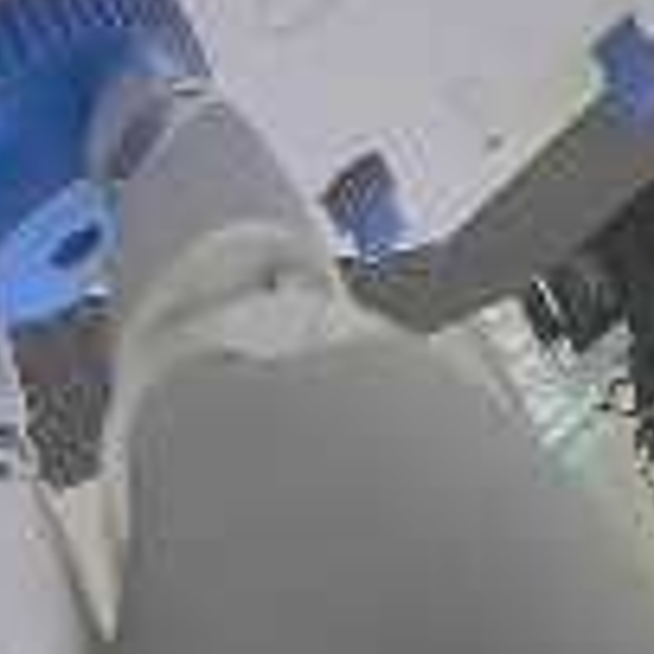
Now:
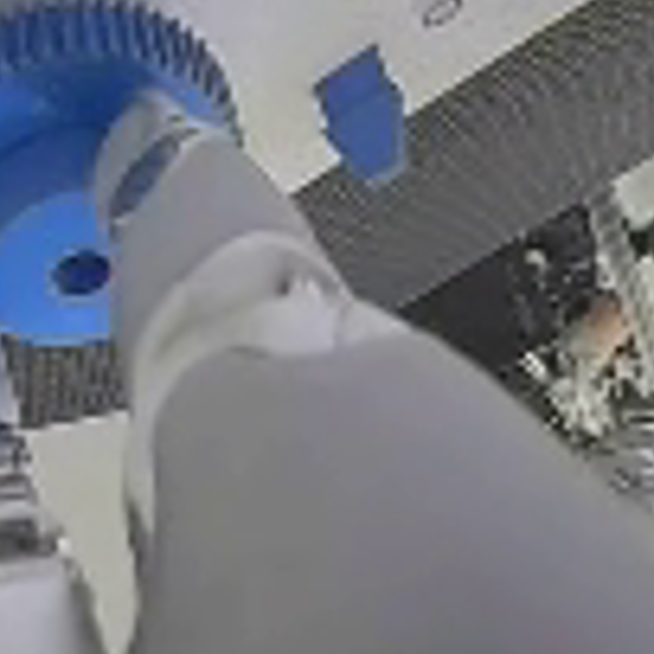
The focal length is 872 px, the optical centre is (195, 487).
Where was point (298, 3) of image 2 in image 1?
[595, 1]
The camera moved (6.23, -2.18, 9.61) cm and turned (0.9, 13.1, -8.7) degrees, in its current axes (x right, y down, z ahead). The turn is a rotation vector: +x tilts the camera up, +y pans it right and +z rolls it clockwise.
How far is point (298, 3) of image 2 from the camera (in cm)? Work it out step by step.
Same point in image 1: (595, 1)
Lens distortion: too large to triangulate
Estimated depth ≈ 16.7 cm
